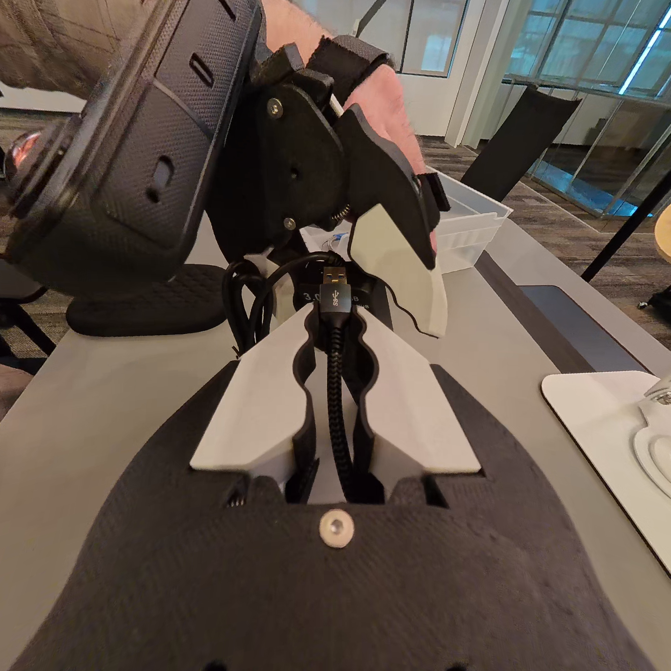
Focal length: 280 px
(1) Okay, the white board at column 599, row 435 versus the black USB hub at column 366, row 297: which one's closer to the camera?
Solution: The black USB hub.
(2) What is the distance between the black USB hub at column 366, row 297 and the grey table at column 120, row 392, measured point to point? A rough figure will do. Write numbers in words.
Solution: Twenty-seven centimetres.
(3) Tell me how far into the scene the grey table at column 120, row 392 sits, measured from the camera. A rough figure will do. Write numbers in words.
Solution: Twenty-eight centimetres.
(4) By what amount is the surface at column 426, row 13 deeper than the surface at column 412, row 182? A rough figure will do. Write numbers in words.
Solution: Three hundred forty-eight centimetres.
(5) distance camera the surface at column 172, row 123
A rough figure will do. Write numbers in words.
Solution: Six centimetres.
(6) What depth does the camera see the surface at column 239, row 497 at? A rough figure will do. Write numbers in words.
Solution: Six centimetres.
